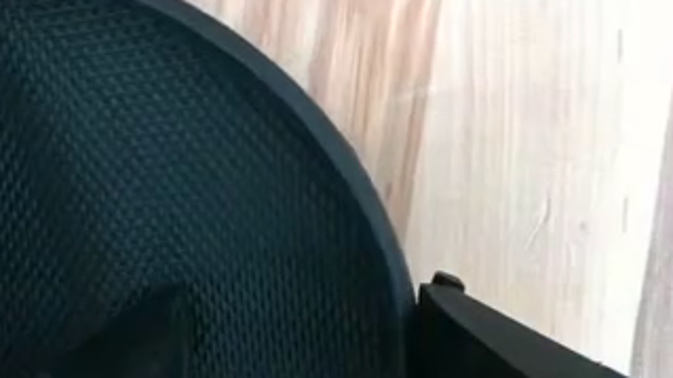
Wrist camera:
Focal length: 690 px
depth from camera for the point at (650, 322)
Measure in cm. 12.2cm
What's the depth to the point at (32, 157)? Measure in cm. 8.9cm
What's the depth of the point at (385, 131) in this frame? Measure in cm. 11.3cm
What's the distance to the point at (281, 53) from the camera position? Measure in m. 0.110m
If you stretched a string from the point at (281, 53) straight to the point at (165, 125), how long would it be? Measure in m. 0.026m
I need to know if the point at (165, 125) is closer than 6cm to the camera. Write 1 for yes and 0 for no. 0
